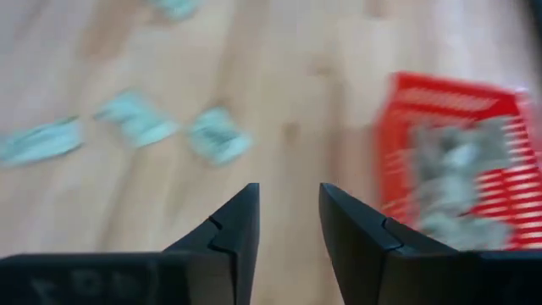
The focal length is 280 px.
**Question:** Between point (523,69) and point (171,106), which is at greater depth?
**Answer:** Point (523,69) is deeper.

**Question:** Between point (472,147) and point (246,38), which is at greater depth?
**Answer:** Point (246,38) is deeper.

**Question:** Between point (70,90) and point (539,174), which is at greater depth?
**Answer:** Point (70,90) is deeper.

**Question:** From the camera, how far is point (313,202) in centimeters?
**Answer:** Its depth is about 22.4 centimeters.

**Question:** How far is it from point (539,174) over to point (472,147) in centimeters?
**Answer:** Roughly 4.4 centimeters.

